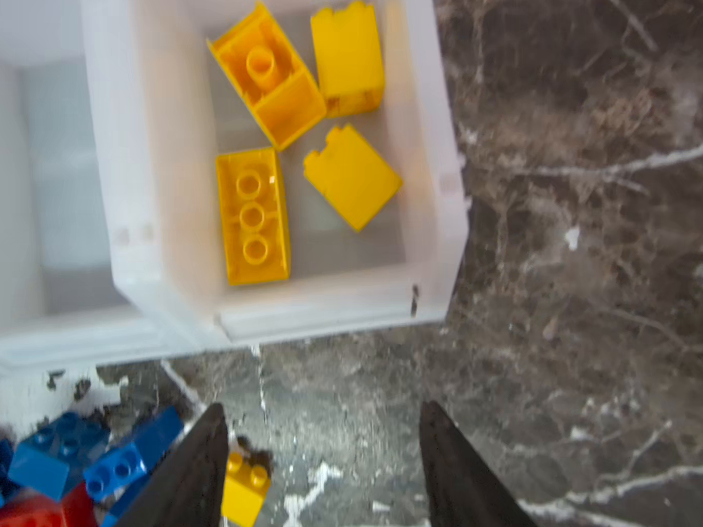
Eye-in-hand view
Operator: From the camera's view, to catch the yellow brick near column 356, row 181 before it topples sideways into the blue brick near column 52, row 458, put the support on its right or left side?
Robot: Left.
Operator: Should the camera swing left or right to bring the blue brick near column 52, row 458 toward the centre of the view?
Robot: Left.
Operator: Would someone who claims the blue lego near column 130, row 460 lies left of the image centre be mistaken?
Robot: No.
Operator: If the image were wrongly displayed as its mirror image, which way would one look from the yellow brick near column 356, row 181 to find the blue lego near column 130, row 460, left or right?
Robot: Right.
